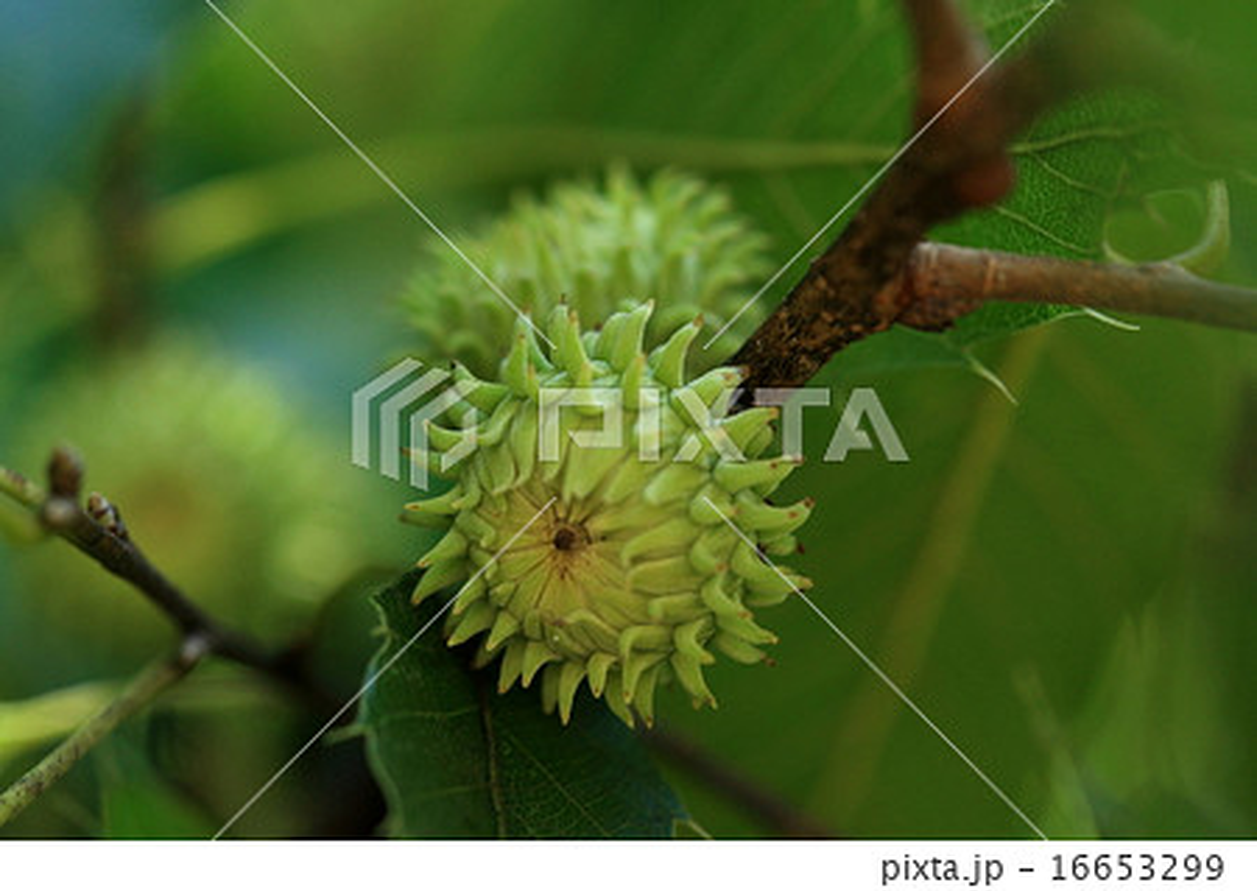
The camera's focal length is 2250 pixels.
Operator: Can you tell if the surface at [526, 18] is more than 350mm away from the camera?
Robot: No.
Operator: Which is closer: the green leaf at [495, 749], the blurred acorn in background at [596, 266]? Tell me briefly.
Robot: Closer: the green leaf
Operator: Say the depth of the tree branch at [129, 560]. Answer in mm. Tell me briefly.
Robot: Maybe 142mm.
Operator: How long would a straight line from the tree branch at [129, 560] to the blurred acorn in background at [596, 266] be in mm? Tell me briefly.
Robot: Approximately 43mm.
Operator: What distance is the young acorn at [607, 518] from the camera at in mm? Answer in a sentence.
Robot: The young acorn at [607, 518] sits about 137mm away.
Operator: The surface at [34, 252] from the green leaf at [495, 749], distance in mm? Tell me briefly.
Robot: Close to 100mm.
